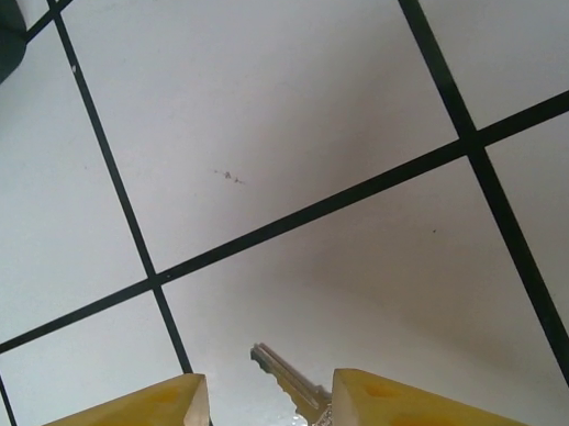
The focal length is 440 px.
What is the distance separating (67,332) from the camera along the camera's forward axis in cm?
15.5

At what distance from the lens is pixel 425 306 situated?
106 mm

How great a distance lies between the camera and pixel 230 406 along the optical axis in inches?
5.08

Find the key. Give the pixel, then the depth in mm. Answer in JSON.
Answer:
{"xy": [281, 372], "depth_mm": 122}

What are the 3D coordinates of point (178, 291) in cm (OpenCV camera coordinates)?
(-3.4, 2.5, 13.4)

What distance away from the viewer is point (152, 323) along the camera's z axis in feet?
0.457

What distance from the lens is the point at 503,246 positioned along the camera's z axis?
9.9 centimetres

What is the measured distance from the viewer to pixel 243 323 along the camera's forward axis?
126 mm

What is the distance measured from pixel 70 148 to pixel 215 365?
0.294ft

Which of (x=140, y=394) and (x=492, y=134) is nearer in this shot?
(x=140, y=394)

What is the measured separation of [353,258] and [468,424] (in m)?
0.052

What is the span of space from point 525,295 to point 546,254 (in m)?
0.010

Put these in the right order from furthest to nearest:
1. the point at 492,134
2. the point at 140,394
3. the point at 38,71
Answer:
the point at 38,71, the point at 492,134, the point at 140,394

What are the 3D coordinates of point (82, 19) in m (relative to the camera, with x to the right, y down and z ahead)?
(-0.067, -0.065, 0.143)

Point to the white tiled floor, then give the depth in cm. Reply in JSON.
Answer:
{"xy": [270, 99], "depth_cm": 11.9}

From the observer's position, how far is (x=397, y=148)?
107 millimetres

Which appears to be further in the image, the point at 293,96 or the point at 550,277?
the point at 293,96

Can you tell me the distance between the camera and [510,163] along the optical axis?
0.321 ft

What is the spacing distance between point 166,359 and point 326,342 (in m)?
0.056
